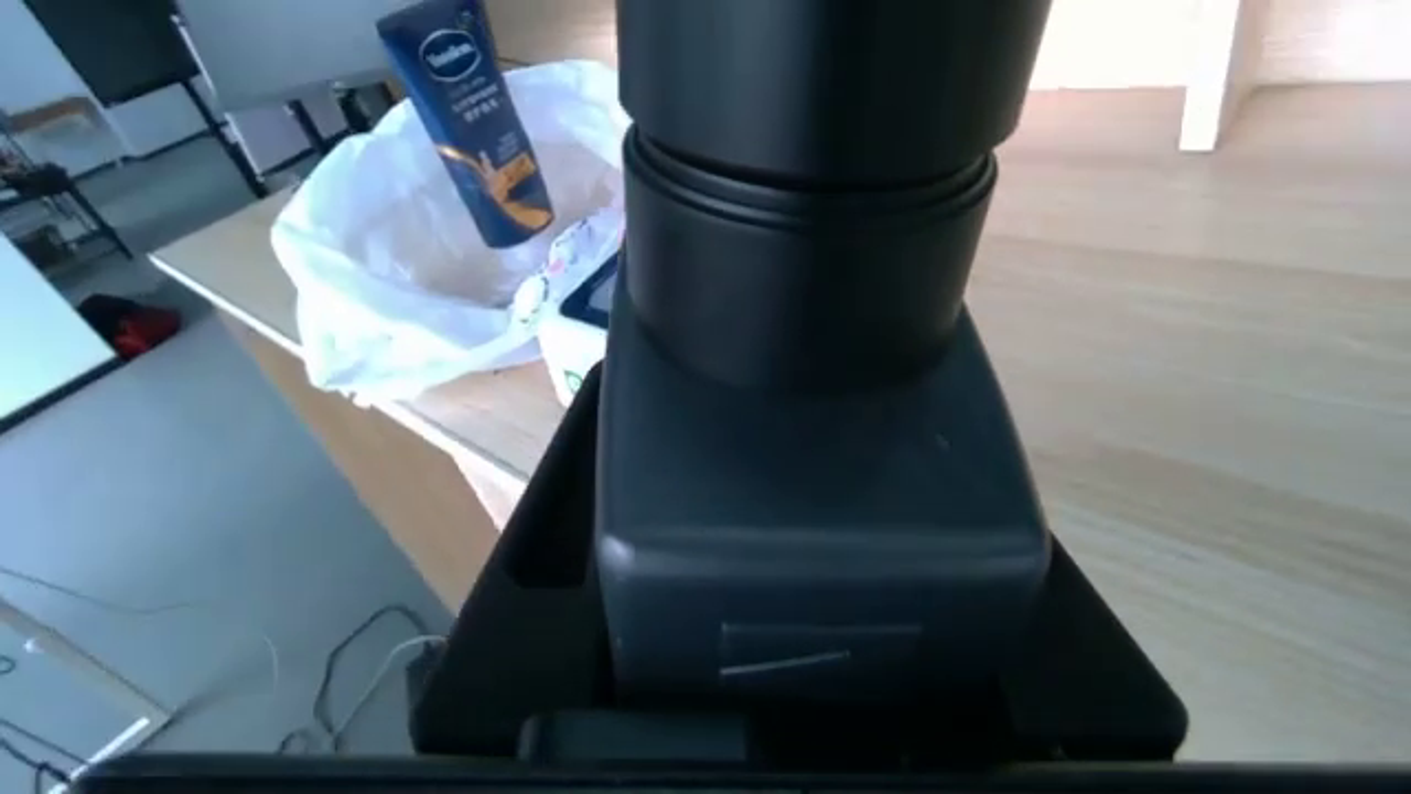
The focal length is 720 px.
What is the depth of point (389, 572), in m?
1.685
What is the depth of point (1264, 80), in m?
0.461
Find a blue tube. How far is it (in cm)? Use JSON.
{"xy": [437, 43], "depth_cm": 46.0}
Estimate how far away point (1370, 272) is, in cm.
32.3
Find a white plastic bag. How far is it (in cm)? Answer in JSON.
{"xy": [408, 318], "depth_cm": 43.6}
